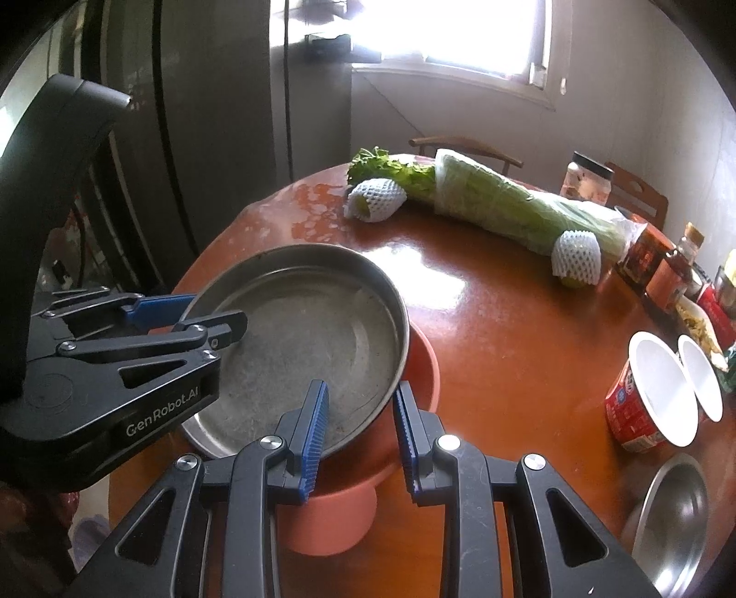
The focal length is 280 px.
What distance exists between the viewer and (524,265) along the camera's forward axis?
0.952ft

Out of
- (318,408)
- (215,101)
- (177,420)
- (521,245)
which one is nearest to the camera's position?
(177,420)

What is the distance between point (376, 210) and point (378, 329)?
7.80 inches

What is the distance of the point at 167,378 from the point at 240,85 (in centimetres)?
82.2

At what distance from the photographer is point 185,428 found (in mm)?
113

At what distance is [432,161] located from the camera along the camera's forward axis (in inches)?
22.54

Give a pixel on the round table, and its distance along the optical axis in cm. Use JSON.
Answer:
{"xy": [506, 322], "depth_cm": 22.6}

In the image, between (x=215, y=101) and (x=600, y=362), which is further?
(x=215, y=101)

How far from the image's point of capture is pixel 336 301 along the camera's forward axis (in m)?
0.17

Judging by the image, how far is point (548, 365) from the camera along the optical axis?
19.5cm

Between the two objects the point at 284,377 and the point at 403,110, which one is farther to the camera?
the point at 403,110

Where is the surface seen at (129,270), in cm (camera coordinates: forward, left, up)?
(117.2, 130.3, 24.7)

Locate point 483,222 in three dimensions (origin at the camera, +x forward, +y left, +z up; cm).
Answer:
(32.0, -15.2, 11.5)

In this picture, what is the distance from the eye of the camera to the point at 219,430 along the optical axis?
128 mm

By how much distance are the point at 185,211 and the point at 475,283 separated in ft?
3.56

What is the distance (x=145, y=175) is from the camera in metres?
0.81

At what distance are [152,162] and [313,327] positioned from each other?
1143mm

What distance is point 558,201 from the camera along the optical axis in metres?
0.28
